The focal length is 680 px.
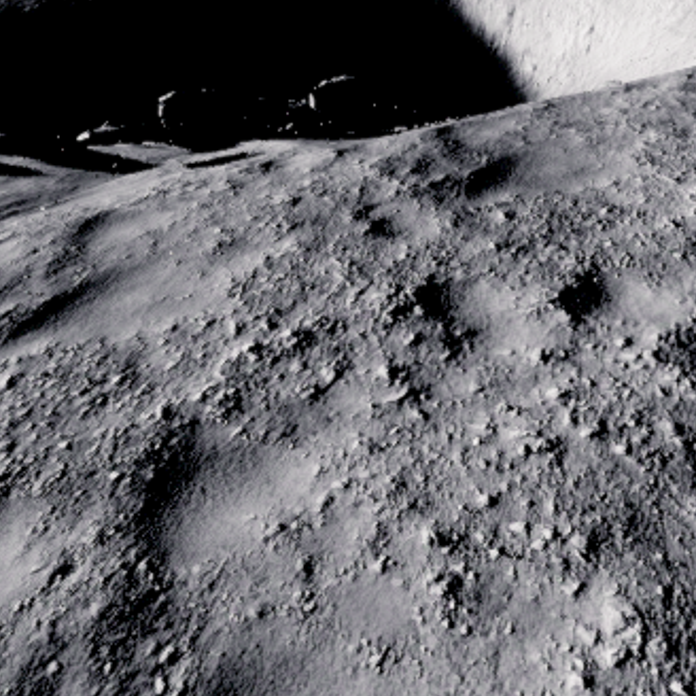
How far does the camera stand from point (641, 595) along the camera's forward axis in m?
2.81

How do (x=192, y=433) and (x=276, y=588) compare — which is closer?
(x=276, y=588)

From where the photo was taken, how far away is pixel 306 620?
2.97 meters

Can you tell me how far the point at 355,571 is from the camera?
10.3ft

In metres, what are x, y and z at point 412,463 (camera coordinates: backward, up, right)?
(-3.62, -0.62, 0.35)

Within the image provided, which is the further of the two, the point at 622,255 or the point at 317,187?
the point at 317,187

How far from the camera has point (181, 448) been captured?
4000mm

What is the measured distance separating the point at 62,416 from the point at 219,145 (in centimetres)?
868

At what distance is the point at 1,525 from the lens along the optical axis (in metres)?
3.72

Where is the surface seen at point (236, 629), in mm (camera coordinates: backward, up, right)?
(-2990, -1221, -477)

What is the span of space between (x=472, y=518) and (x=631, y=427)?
3.45 feet

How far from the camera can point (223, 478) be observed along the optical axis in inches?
148

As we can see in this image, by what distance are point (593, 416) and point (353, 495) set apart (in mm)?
1389

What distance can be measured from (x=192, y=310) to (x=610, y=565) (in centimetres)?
354

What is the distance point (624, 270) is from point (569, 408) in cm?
159

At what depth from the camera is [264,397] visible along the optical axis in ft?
14.0

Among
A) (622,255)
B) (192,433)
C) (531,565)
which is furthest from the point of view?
(622,255)

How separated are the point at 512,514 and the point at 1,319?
14.5 feet

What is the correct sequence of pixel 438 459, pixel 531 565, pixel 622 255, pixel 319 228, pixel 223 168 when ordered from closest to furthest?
pixel 531 565 → pixel 438 459 → pixel 622 255 → pixel 319 228 → pixel 223 168

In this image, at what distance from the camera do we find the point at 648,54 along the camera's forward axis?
60027mm

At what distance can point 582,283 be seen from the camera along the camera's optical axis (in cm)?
478

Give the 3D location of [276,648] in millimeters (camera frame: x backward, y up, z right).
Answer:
(-2887, -1262, -292)
